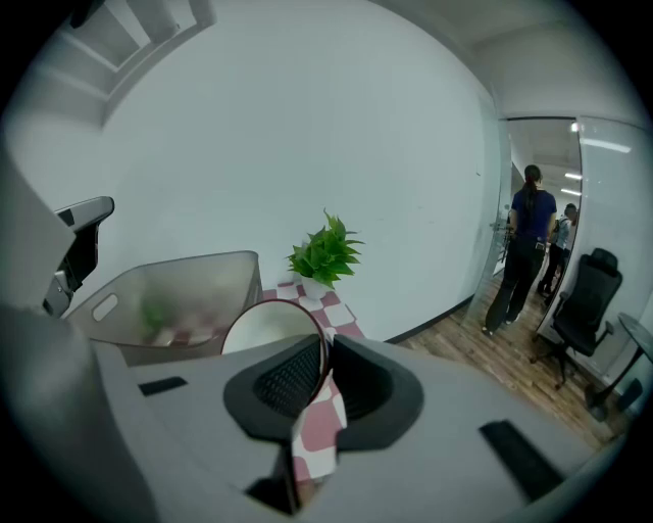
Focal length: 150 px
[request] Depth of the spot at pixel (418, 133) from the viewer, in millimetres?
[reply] 600
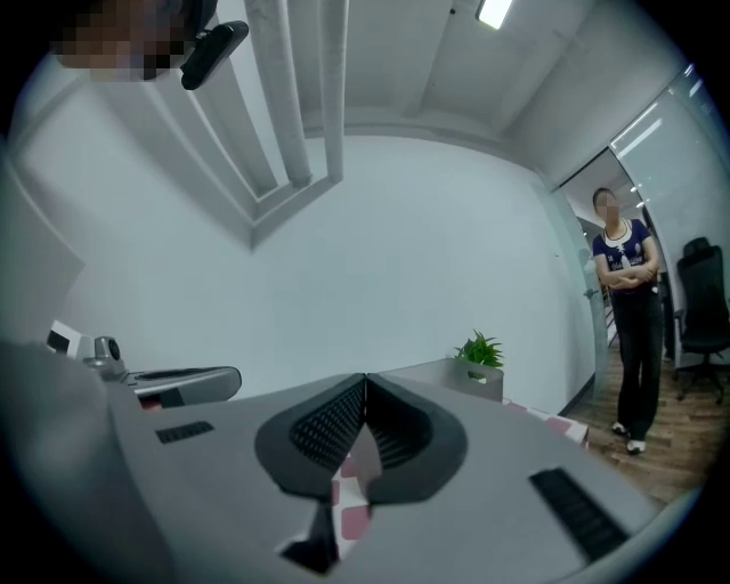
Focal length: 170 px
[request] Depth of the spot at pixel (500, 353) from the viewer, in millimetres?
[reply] 583
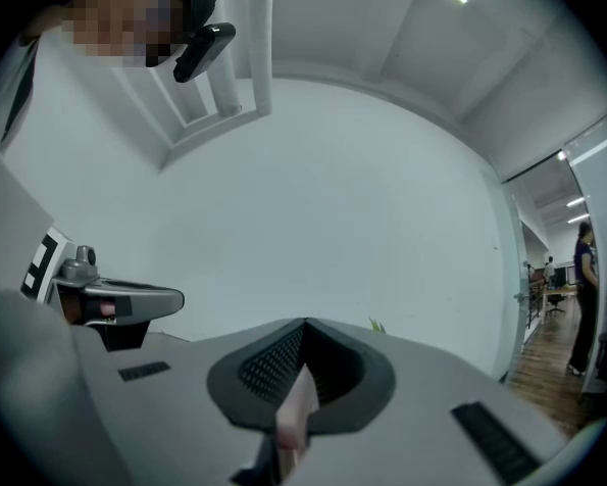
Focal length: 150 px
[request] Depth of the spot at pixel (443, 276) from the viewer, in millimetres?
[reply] 623
